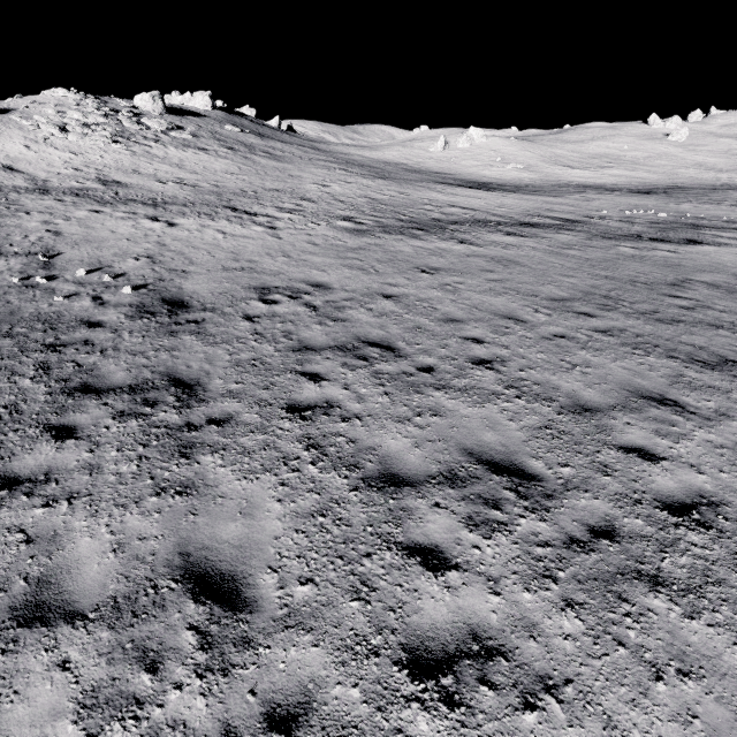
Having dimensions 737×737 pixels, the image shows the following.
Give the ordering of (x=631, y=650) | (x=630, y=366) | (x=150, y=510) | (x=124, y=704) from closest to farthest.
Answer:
(x=124, y=704) < (x=631, y=650) < (x=150, y=510) < (x=630, y=366)

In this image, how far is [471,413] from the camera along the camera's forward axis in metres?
6.62

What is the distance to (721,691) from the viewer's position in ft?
11.1

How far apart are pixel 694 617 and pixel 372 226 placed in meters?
18.5

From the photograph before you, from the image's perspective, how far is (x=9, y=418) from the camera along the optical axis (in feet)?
19.7

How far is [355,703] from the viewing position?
126 inches

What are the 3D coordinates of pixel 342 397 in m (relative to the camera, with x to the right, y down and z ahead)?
(-0.48, 0.55, 6.86)

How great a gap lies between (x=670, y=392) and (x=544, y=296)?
5098 millimetres

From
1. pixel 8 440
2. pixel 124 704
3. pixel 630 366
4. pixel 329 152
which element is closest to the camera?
pixel 124 704

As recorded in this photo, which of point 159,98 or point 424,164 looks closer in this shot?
point 159,98

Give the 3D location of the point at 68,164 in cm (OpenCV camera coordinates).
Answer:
(-2087, -1422, 2564)

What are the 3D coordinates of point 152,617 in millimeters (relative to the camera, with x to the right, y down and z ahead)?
(-2161, 2495, 3688)

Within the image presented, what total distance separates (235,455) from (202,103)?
71.0m

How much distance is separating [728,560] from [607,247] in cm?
1692

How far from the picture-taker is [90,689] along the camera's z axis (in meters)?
3.21

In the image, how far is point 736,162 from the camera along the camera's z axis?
63531 mm

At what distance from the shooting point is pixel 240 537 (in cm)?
445

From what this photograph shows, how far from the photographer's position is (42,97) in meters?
36.8

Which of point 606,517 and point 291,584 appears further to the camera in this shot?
point 606,517

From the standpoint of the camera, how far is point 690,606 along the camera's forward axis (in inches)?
157

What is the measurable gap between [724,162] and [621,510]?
9091 cm

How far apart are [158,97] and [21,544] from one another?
55.2 meters

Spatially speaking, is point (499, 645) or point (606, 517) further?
point (606, 517)
